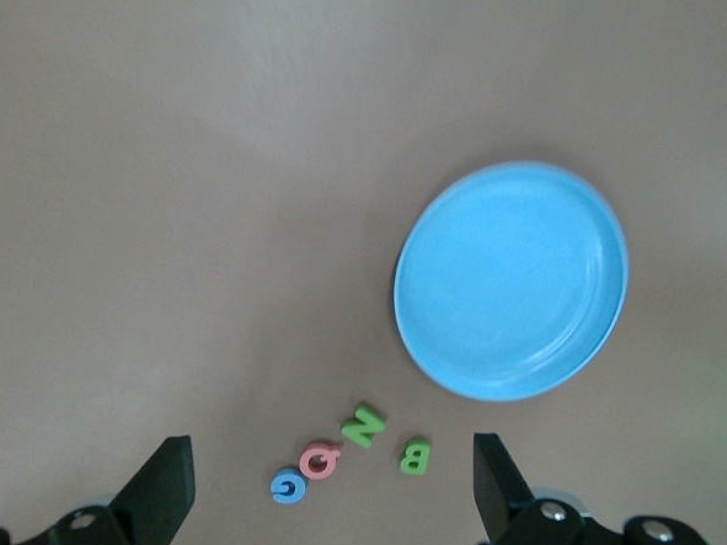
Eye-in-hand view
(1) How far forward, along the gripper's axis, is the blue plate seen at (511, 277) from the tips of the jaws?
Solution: 9.7 inches from the fingertips.
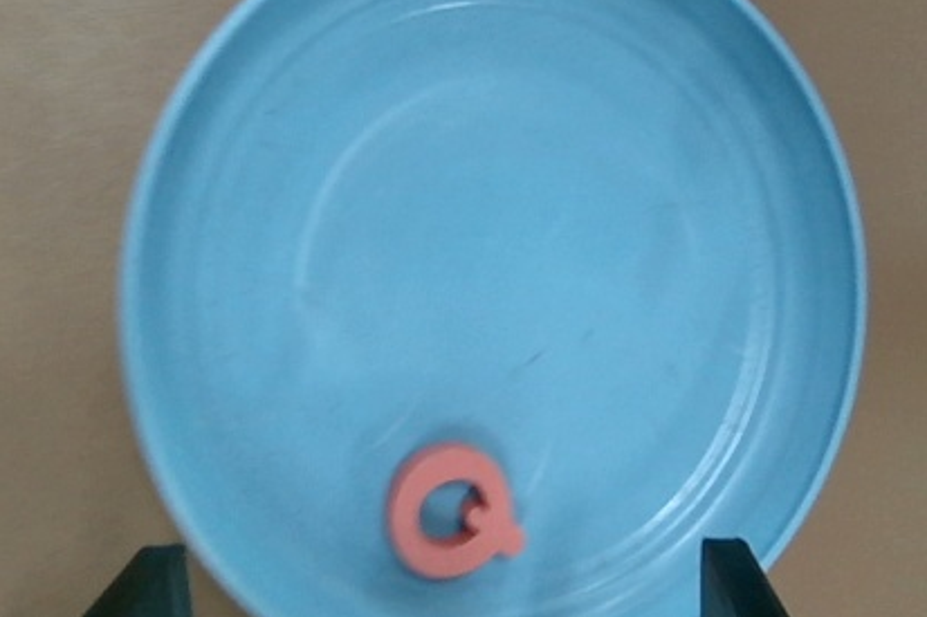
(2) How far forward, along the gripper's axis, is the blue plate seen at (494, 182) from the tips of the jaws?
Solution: 3.1 inches from the fingertips.
